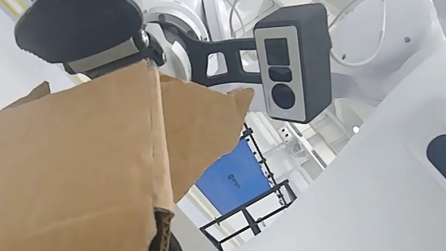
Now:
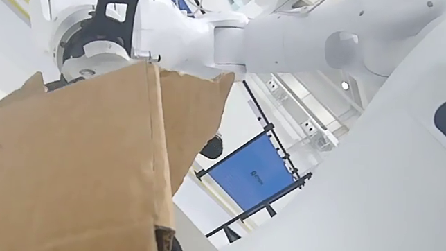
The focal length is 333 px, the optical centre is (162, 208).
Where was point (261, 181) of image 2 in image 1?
[238, 184]
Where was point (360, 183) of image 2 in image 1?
[350, 208]
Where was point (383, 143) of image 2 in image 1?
[374, 170]
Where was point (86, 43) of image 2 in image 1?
moved
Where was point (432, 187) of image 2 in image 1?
[422, 219]
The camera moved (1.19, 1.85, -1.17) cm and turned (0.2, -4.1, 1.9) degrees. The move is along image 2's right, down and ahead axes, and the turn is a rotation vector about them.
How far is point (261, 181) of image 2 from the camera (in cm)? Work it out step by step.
Match in image 1: (238, 184)
Lens distortion: small
Corrected for the turn = (238, 184) rotated by (-0.2, 4.1, -1.9) degrees = (263, 182)
Disparity in x = 263 - 261 = 2 px, too small to triangulate
Depth by eye ≈ 416.9 cm
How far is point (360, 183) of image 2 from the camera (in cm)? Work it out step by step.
Match in image 1: (350, 208)
Lens distortion: too large to triangulate
Depth by eye ≈ 30.5 cm
